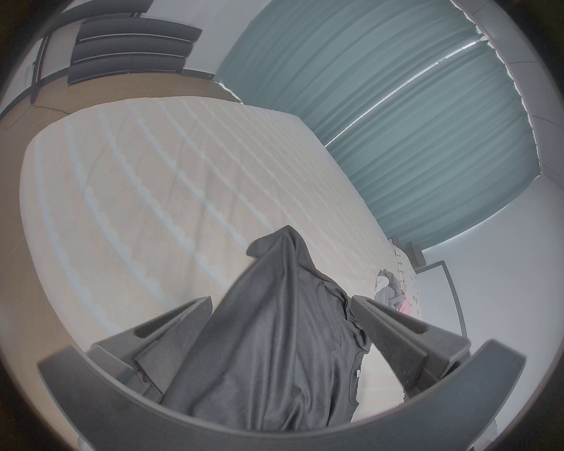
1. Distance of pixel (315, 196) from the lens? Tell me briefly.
About 55.1 cm from the camera.
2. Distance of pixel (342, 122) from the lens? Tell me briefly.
About 117.8 cm from the camera.
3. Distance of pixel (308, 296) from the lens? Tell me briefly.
About 31.1 cm from the camera.
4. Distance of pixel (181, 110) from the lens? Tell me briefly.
About 30.2 cm from the camera.
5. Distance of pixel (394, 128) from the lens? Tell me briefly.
About 100.2 cm from the camera.
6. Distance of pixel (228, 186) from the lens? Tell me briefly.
About 30.6 cm from the camera.
